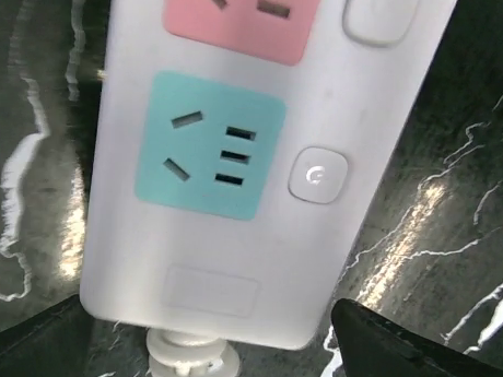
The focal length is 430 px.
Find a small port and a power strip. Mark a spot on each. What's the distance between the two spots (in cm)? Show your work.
Small port: pixel (225, 178), depth ≈ 11.3 cm
Power strip: pixel (257, 102), depth ≈ 10.4 cm
Offset across the image ≈ 1.9 cm
Depth offset = 11.3 - 10.4 = 0.9 cm
Total distance = sqrt(offset across the image^2 + depth offset^2) = sqrt(1.9^2 + 0.9^2) = 2.1 cm
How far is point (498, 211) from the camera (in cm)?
15.7
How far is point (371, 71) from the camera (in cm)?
10.4
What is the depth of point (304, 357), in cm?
18.5
